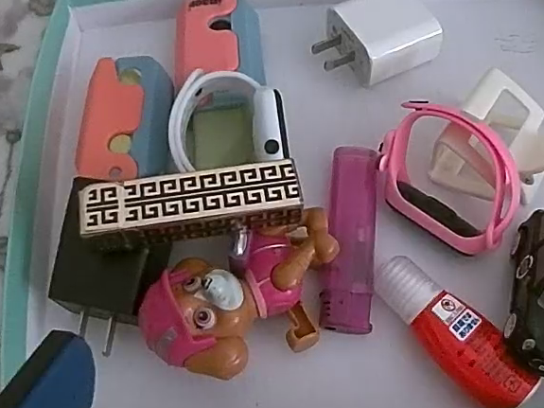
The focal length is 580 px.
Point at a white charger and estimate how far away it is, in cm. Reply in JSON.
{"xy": [384, 48], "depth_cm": 26.4}
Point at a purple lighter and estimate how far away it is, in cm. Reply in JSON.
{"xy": [354, 247], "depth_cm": 22.9}
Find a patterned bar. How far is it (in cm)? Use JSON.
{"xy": [193, 209], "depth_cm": 19.7}
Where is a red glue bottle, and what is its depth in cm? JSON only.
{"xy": [463, 342], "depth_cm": 20.0}
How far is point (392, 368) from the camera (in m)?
0.21
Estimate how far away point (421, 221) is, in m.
0.23
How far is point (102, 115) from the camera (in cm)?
24.5
